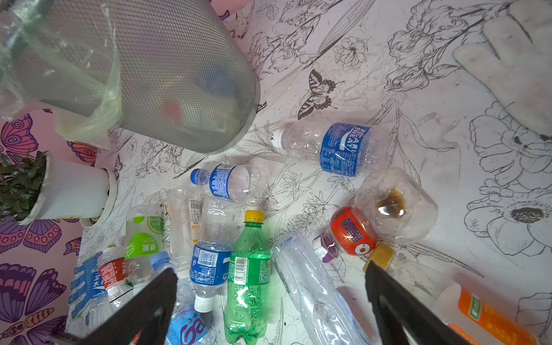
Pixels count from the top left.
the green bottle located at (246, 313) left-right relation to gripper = left
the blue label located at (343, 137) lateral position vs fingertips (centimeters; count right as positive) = 8.8
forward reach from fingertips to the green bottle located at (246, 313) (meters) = 0.086
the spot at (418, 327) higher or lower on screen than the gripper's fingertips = lower
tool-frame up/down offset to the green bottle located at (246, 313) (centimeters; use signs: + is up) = -18.3
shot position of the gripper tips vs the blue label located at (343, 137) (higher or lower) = lower
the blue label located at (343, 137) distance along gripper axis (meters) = 0.169
